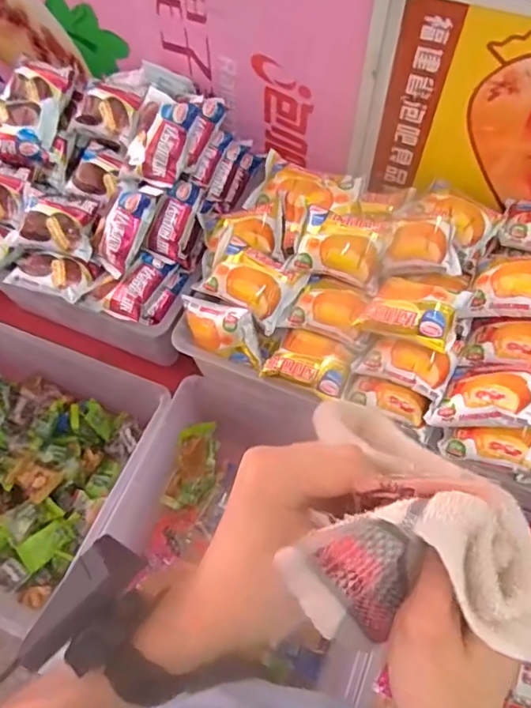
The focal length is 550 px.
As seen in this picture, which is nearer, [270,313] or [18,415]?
[270,313]

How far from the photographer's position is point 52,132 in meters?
0.623

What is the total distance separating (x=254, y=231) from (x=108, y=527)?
357 millimetres

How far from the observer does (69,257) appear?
1.977 feet

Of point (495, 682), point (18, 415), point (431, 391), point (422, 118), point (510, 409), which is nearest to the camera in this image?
point (495, 682)

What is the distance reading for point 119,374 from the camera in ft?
2.636

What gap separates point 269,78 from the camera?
23.92 inches

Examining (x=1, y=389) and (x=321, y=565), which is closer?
(x=321, y=565)

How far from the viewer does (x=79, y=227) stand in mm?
600

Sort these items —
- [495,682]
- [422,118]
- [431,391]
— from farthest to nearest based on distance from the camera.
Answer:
[422,118] > [431,391] > [495,682]

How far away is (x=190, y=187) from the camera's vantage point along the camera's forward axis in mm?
584

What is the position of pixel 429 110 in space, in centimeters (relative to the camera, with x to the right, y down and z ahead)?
(16.9, -25.1, 56.7)

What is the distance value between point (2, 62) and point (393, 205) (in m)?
0.573

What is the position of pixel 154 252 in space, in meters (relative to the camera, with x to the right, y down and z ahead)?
(-0.120, -0.109, 0.594)

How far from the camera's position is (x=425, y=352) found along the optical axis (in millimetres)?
522

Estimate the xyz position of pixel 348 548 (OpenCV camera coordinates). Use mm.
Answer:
(37, 86, 243)

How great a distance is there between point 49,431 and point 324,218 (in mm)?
452

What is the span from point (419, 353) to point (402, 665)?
1.035 feet

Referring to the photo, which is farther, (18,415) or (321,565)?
(18,415)

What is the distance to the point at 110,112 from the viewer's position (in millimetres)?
597

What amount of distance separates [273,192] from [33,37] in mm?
374

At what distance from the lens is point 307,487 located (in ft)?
0.857

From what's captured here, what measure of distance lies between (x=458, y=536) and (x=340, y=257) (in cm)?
35.2
